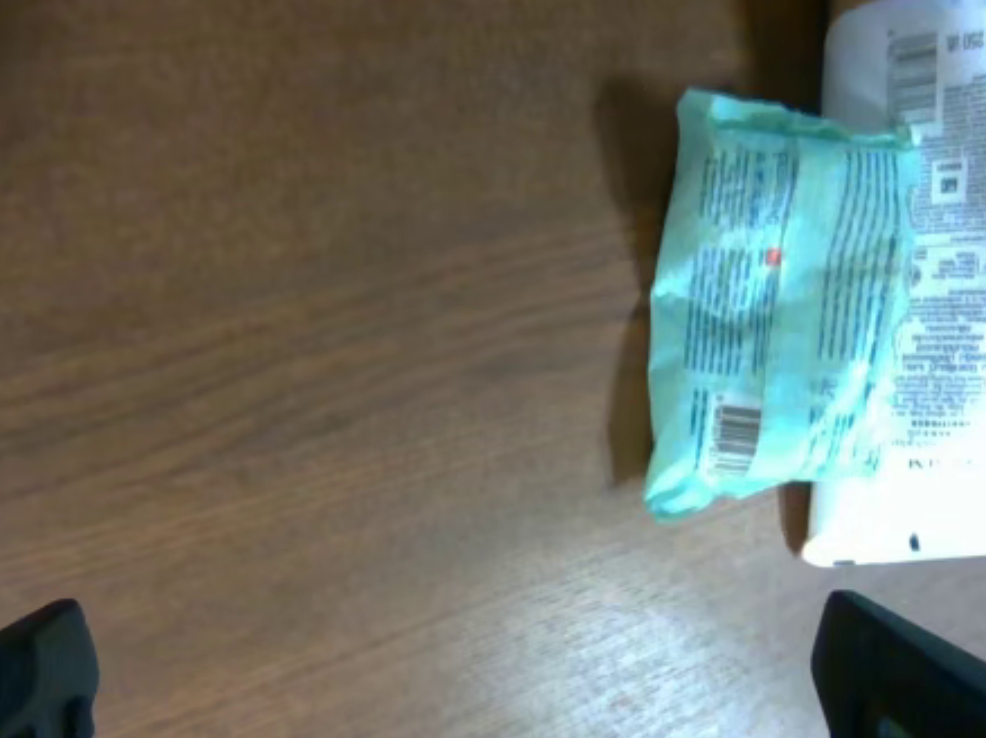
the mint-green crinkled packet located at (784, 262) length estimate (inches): 4
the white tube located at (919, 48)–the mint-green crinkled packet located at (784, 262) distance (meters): 0.08
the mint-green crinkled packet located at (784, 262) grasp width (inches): 3
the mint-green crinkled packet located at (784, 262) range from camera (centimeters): 21
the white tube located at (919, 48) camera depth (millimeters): 217
